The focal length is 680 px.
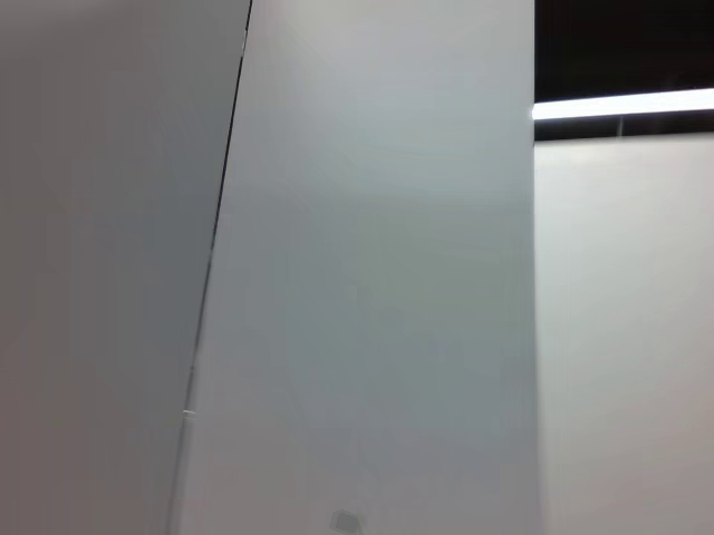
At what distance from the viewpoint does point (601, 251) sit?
2.75m

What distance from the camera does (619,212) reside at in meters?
2.79

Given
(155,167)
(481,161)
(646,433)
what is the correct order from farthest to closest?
1. (646,433)
2. (481,161)
3. (155,167)

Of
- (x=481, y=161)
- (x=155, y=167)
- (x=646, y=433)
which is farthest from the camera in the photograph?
(x=646, y=433)

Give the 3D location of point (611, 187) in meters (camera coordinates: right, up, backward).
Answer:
(1.081, 0.343, -2.822)

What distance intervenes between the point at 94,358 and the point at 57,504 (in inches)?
5.07

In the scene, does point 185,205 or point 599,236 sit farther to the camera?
point 599,236

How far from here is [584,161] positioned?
9.418ft

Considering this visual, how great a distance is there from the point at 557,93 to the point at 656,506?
7.521 feet

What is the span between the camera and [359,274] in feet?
2.66

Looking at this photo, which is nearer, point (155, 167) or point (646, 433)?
point (155, 167)

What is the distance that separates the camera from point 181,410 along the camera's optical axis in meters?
0.78

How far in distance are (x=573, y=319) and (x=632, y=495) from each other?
681 millimetres

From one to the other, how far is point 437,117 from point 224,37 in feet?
0.97

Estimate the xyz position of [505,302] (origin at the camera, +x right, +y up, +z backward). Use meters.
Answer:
(0.178, -0.036, -0.773)

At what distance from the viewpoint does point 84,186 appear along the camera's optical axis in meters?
0.62

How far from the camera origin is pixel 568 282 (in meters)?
2.74

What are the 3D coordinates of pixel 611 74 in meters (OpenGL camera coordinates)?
(1.402, 1.054, -3.667)

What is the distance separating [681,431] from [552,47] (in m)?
2.11

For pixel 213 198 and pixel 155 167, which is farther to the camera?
pixel 213 198

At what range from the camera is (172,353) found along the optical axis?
759mm

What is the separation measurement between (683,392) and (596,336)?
370 millimetres

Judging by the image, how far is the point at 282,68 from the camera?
93.2cm
